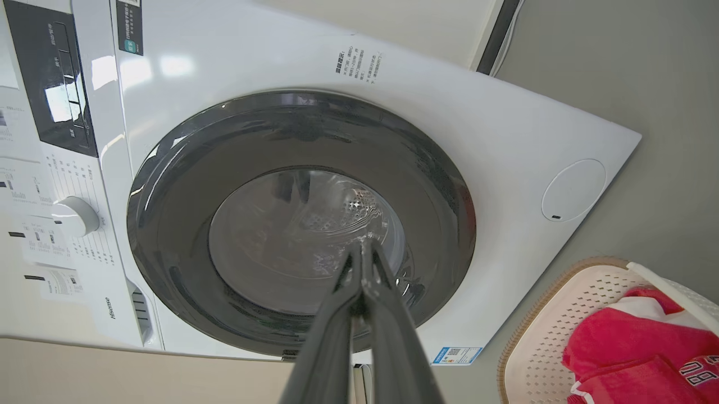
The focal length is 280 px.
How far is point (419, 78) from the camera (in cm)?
29.8
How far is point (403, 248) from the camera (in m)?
0.388
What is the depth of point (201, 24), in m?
0.245
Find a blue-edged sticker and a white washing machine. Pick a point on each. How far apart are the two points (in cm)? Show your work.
Blue-edged sticker: pixel (453, 355), depth ≈ 56.8 cm
White washing machine: pixel (281, 141), depth ≈ 28.1 cm
Offset across the image ≈ 46.9 cm
Depth offset = 56.8 − 28.1 = 28.7 cm
Straight-line distance = √(offset across the image² + depth offset²) = √(46.9² + 28.7²) = 55.0 cm
